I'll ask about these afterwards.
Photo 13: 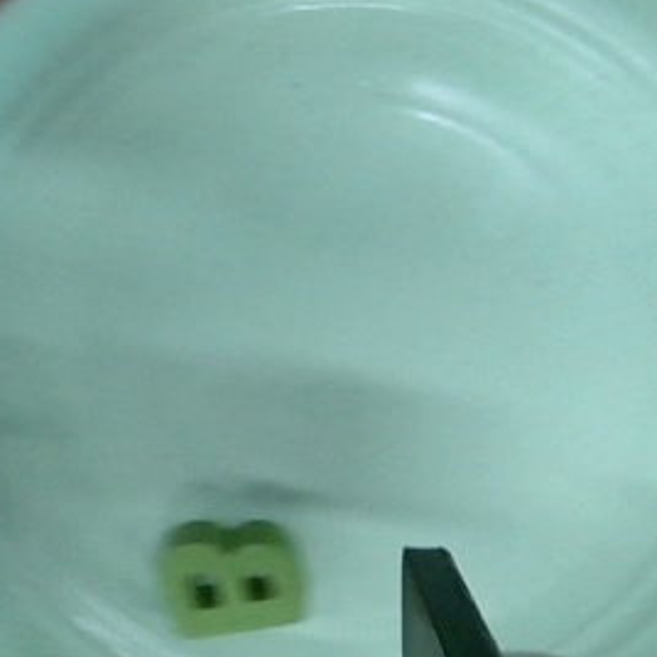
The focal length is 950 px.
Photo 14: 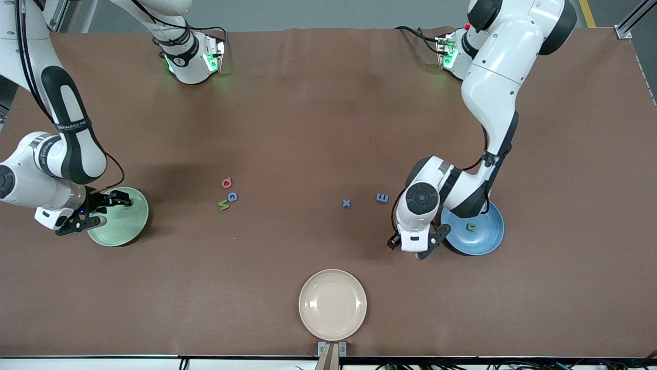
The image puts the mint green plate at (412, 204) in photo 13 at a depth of 0.189 m.
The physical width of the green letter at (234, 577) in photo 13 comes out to 0.031 m.
